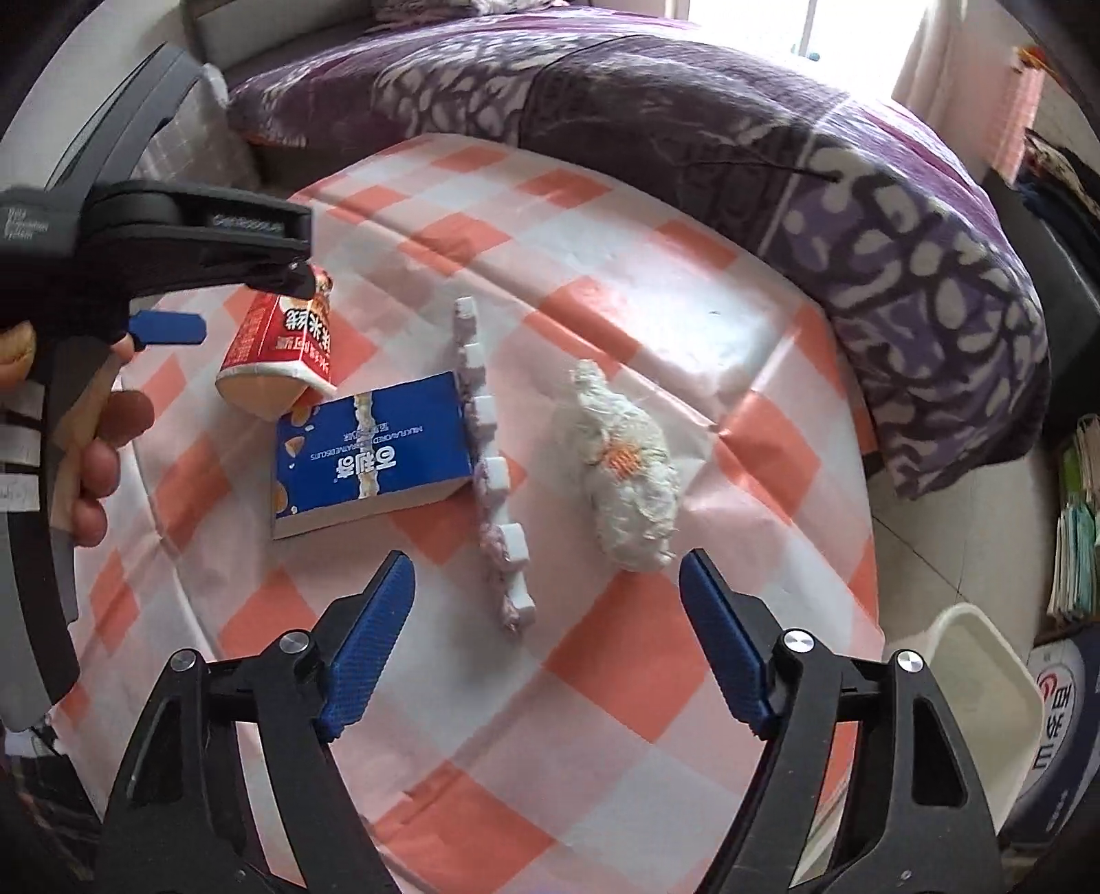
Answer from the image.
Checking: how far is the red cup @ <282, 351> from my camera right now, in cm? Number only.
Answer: 17.2
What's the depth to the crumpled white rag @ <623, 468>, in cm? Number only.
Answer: 14.6
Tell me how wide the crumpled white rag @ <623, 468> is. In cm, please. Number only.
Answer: 3.3
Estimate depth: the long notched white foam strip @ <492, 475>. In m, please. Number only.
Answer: 0.158
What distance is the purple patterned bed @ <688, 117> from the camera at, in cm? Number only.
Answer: 25.1
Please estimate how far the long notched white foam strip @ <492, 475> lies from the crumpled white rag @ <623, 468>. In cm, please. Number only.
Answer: 4.9
